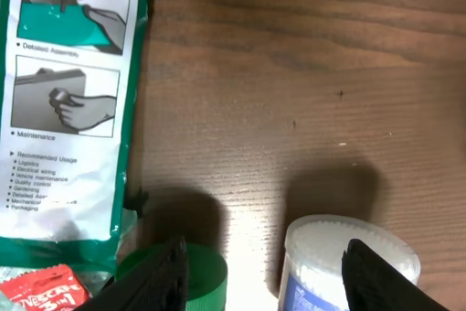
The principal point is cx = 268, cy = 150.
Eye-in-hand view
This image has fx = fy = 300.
Locate the red sachet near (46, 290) relative to the gripper fingertips. Express the answer as x, y, z in cm on the camera axes x right, y down, z forward. (-12.2, 4.3, 6.6)
Please provide the x, y, z coordinates, in cm, of the green packet in a frame centered at the closed fingertips of the gripper and aligned with the camera (x right, y down, z forward). (-11.3, -9.4, 6.4)
